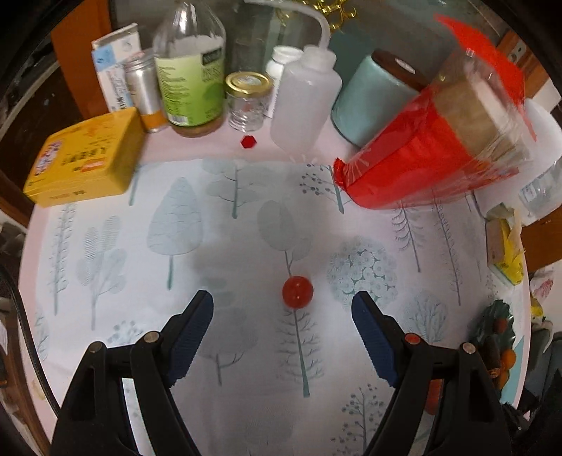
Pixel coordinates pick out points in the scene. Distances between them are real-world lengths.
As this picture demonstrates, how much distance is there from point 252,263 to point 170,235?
8.6cm

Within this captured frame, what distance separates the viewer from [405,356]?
0.062 metres

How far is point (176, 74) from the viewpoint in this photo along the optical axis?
0.472 ft

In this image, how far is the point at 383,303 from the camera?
206mm

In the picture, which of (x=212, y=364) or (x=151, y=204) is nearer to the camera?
(x=212, y=364)

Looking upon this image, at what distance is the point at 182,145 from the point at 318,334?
0.259 metres

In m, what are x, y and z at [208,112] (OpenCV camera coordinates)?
(-0.081, -0.143, 0.206)

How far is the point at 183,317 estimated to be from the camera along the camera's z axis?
0.083 m

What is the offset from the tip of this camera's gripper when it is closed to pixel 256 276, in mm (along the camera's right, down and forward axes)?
(-21, 0, 64)

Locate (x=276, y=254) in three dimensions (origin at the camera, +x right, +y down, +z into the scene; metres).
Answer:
(-0.004, 0.015, 0.204)

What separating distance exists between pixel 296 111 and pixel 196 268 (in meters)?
0.185

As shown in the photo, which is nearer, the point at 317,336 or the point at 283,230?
the point at 317,336

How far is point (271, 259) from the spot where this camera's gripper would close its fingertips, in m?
0.073

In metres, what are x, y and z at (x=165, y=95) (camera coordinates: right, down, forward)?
(-0.122, -0.153, 0.171)

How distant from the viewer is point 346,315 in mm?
196

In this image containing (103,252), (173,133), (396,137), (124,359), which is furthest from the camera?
(173,133)

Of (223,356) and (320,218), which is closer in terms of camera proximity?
(223,356)

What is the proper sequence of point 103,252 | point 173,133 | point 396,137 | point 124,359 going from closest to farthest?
point 124,359 → point 396,137 → point 103,252 → point 173,133

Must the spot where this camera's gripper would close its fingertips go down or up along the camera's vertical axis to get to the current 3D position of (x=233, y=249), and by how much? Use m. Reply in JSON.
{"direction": "up", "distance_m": 0.024}

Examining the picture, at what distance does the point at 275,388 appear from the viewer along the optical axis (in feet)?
0.529

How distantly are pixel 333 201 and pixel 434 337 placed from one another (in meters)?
0.220

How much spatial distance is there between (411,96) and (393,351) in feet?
0.835

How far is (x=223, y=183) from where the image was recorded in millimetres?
220

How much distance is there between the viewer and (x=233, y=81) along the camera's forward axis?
0.636 feet

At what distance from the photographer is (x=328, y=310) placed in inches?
7.67

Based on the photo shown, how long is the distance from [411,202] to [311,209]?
0.127 m

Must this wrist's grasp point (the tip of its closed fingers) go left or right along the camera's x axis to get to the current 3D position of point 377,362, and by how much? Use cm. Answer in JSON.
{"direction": "right", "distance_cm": 4.1}
